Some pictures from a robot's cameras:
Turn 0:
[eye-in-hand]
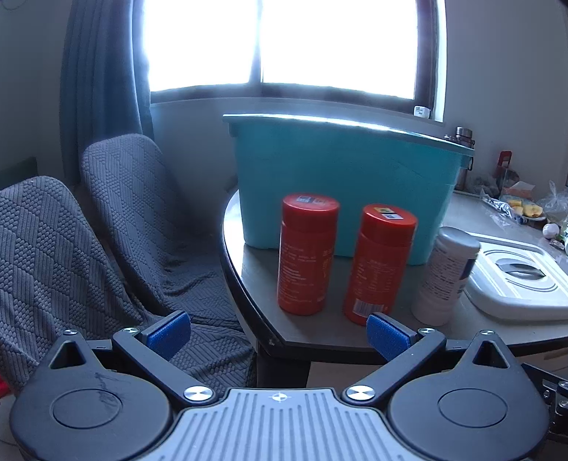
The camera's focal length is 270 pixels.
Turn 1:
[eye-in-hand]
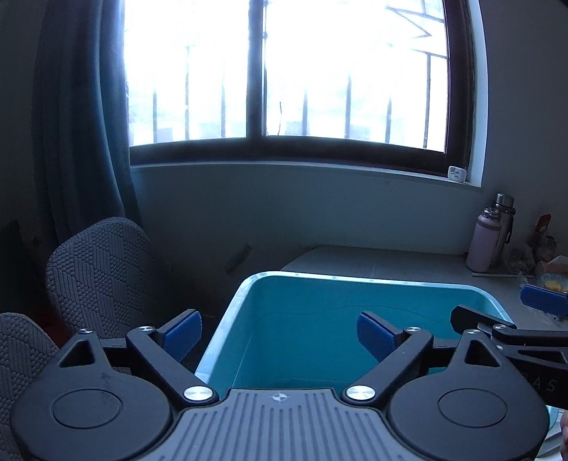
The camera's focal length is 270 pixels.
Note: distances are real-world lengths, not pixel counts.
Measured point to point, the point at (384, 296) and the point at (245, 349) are 17.5 cm apart.
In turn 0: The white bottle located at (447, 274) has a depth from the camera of 22.3 cm.
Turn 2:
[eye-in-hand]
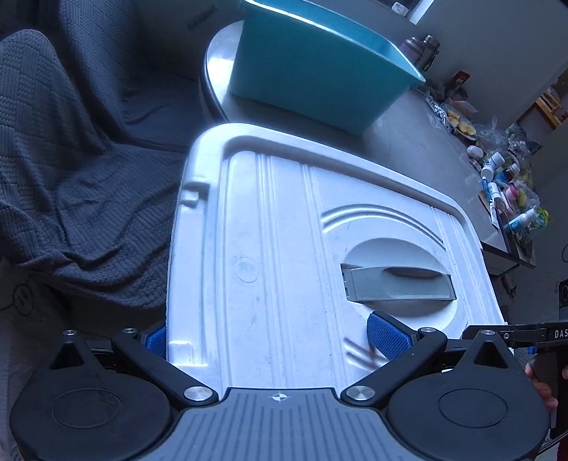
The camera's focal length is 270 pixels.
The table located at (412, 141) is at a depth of 59.1 cm.
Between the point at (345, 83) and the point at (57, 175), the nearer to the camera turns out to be the point at (345, 83).
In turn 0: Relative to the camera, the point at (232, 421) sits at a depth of 4.8 cm.
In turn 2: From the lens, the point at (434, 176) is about 53.6 cm away.
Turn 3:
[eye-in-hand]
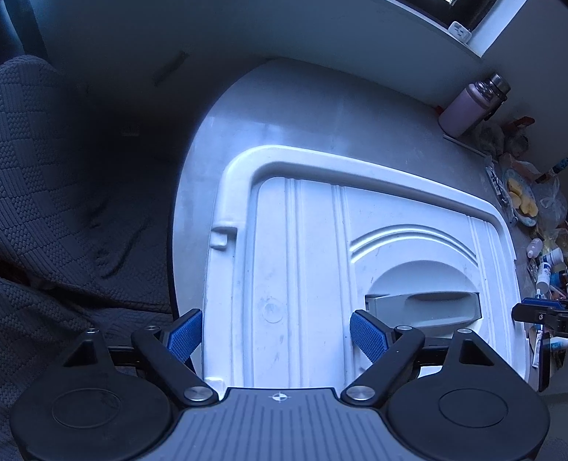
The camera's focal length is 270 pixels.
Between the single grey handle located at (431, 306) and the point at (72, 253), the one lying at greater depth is the point at (72, 253).
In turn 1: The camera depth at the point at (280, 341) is 33.7 cm.
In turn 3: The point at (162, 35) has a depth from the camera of 47.4 cm.
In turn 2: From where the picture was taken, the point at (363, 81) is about 38.3 cm away.
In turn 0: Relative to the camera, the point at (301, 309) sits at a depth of 25.5 cm.
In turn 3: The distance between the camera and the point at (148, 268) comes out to 58.0 cm.
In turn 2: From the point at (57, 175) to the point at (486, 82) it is 166.2 cm.
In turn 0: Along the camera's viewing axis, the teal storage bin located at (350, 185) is 31.1 cm out.
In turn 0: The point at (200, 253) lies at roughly 93.3 cm from the camera.
